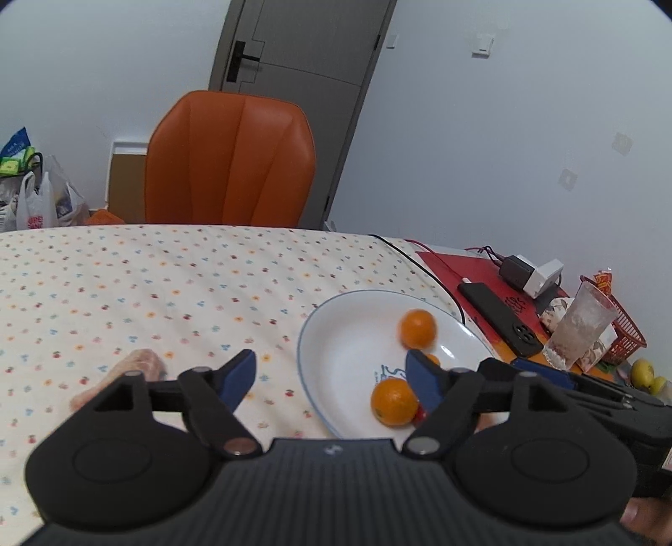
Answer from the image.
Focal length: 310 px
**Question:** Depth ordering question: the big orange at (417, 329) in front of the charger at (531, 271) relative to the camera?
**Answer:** Yes

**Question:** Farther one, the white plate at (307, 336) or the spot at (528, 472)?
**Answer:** The white plate at (307, 336)

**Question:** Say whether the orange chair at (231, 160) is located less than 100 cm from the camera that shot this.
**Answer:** Yes

